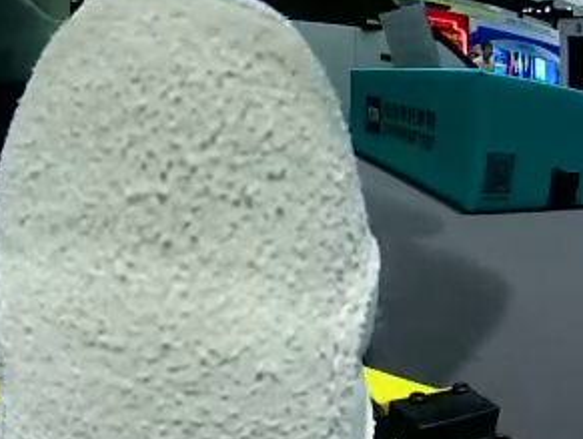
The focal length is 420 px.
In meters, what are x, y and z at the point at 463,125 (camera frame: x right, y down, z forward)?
(0.182, -0.094, 0.408)

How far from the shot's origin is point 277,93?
60mm

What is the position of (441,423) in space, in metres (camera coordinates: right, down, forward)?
(0.031, 0.038, 0.071)

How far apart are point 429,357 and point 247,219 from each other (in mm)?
165

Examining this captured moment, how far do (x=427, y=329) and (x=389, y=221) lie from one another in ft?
0.583

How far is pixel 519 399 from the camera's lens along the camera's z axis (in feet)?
0.517

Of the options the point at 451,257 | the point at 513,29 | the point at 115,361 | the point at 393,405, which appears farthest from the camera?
the point at 513,29

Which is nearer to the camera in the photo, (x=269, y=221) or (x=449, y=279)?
(x=269, y=221)

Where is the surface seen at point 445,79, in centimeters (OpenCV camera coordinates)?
(17.5, -14.8, 42.6)

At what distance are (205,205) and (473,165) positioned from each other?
1.324 feet

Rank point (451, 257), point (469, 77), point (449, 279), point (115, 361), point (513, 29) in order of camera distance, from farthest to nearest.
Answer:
point (513, 29) > point (469, 77) > point (451, 257) > point (449, 279) > point (115, 361)

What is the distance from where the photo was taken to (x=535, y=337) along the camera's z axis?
20.3 centimetres

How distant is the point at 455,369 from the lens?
0.180 meters

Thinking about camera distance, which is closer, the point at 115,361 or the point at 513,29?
the point at 115,361

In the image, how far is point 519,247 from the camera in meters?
0.332

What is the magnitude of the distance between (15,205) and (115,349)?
1.06 inches

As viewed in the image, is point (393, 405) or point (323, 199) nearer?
point (323, 199)

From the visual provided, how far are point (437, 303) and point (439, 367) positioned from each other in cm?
6.3

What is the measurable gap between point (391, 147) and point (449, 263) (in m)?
0.308

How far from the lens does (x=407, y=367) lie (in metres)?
0.183

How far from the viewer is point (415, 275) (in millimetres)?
275

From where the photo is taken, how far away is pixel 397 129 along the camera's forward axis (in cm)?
55.0

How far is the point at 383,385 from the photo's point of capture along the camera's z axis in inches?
3.82
